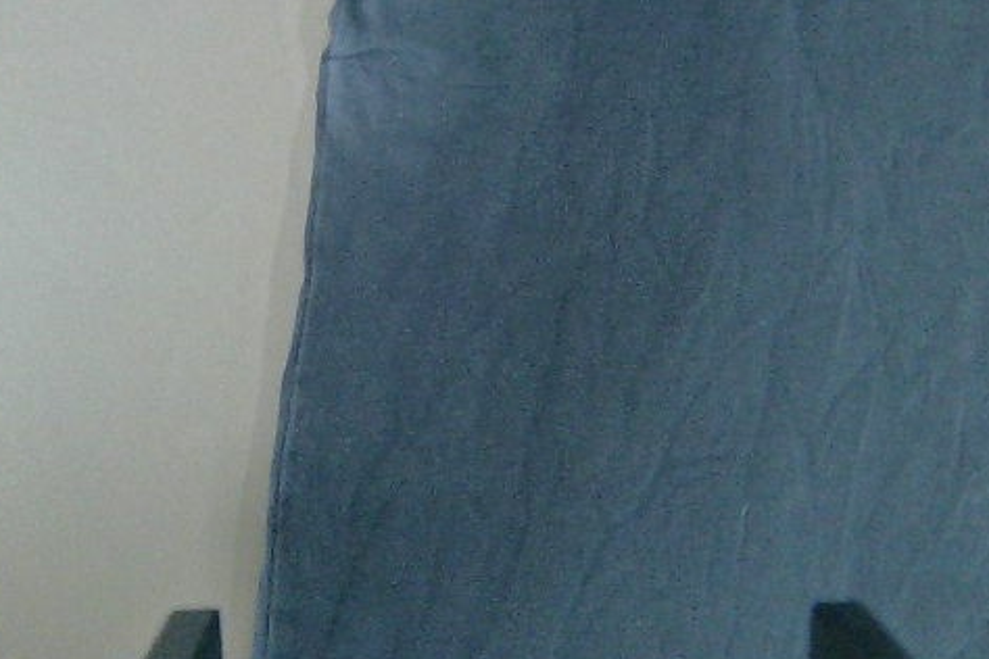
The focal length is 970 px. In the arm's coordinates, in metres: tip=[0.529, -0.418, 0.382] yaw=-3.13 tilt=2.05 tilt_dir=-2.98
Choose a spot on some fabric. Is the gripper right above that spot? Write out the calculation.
Fabric: pixel (702, 318)
Going straight down, the gripper lands at: (516, 614)
Error right in the image: about 0.153 m
Error up in the image: about -0.010 m (measured parallel to the ground, though from here the point appears above the landing spot)
Image right, in the arm's axes = (cos(yaw), sin(yaw)) = (cos(-3.13), sin(-3.13)) = (-1.000, -0.012)
Image up, in the arm's axes = (-sin(yaw), cos(yaw)) = (0.012, -1.000)
Move = error right * image right + error up * image up = 0.153 * (-1.000, -0.012) + (-0.010) * (0.012, -1.000) = (-0.153, 0.008) m
Goal = tip + move = (0.529, -0.418) + (-0.153, 0.008) = (0.376, -0.410) m
Distance to move = sqrt((-0.153)^2 + 0.008^2) = 0.153 m
Lined up (within 0.02 m)? 0.153 >= 0.02, so no
